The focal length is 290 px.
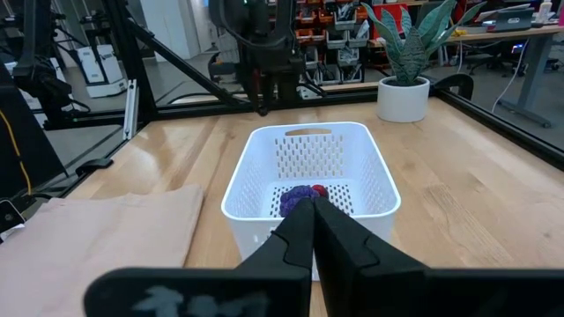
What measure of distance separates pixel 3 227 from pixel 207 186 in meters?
0.251

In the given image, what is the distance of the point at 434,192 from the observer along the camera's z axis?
1.255 feet

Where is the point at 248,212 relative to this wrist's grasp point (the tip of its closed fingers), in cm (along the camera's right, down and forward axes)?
(-5.0, 4.0, 21.0)

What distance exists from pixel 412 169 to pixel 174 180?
0.382m

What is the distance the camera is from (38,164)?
2254mm

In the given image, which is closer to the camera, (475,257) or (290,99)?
(475,257)

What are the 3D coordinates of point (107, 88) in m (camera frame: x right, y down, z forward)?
(-3.017, -1.238, 4.830)

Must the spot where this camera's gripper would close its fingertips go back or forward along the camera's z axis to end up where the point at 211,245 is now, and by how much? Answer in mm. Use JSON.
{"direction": "forward", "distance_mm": 224}

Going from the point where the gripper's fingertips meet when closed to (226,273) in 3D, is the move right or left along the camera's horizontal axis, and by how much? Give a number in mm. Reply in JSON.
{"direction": "left", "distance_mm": 18}

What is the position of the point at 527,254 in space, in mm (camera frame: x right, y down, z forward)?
(243, 94, 281)

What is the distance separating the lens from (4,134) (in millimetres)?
2027

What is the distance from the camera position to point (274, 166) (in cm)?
41.9

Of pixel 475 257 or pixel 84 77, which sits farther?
pixel 84 77

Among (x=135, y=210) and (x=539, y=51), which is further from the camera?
(x=539, y=51)

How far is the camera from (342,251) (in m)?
0.066

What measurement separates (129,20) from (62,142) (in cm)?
335.1

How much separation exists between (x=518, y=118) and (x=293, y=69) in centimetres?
334.9

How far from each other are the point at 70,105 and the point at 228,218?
0.810 metres

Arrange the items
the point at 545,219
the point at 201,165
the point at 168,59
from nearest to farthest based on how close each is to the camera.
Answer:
the point at 545,219, the point at 201,165, the point at 168,59

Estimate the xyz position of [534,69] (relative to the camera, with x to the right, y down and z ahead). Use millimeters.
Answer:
(2568, -942, 2891)

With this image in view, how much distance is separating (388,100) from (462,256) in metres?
0.390

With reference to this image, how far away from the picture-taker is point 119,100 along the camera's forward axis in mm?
4592

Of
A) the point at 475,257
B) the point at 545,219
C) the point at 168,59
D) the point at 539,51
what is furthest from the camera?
the point at 539,51

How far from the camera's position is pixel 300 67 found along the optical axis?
0.596 m

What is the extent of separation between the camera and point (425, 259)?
11.31 inches

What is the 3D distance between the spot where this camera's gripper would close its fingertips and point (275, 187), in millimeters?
309

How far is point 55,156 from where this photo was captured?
2.406 metres
